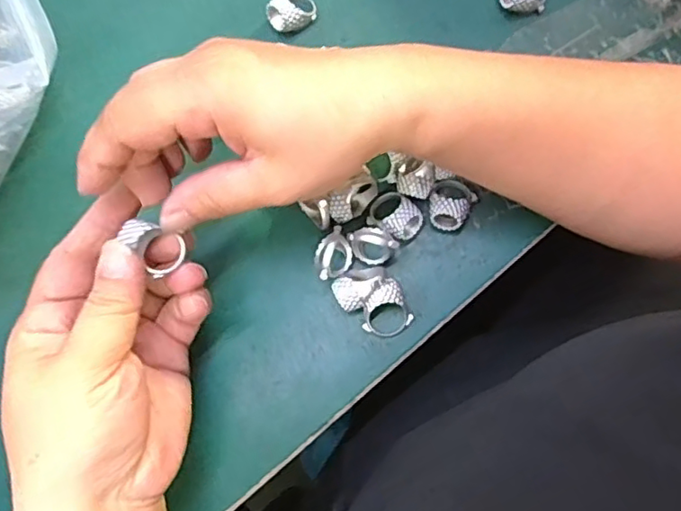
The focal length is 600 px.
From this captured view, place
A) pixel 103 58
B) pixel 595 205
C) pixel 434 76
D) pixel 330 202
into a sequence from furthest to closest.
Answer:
pixel 103 58
pixel 330 202
pixel 595 205
pixel 434 76

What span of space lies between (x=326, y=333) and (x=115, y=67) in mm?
195

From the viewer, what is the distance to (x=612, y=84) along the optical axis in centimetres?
24.7

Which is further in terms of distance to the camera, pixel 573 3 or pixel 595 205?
pixel 573 3

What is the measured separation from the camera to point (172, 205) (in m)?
0.249

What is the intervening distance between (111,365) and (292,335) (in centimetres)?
9.4

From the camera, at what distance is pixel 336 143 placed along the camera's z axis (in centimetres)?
22.8

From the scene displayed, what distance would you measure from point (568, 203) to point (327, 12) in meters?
0.180

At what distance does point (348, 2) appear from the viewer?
1.121 feet

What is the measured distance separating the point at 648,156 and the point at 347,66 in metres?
0.134

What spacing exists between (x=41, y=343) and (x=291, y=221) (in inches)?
4.97

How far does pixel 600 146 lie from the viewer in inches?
9.55

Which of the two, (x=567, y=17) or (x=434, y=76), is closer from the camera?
(x=434, y=76)

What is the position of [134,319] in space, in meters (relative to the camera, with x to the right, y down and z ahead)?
(-0.082, 0.025, 0.249)

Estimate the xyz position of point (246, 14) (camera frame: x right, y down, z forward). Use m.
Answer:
(-0.054, -0.140, 0.345)

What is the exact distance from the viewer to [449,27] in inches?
13.12

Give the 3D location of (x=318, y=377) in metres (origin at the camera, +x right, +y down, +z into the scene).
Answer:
(-0.011, 0.061, 0.304)

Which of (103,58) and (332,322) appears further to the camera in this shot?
(103,58)

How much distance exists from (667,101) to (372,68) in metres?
0.131

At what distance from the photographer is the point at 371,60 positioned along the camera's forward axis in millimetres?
230

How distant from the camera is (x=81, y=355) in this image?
0.781 ft

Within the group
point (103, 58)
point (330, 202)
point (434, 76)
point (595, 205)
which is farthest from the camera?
point (103, 58)

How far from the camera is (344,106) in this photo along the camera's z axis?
22.3cm
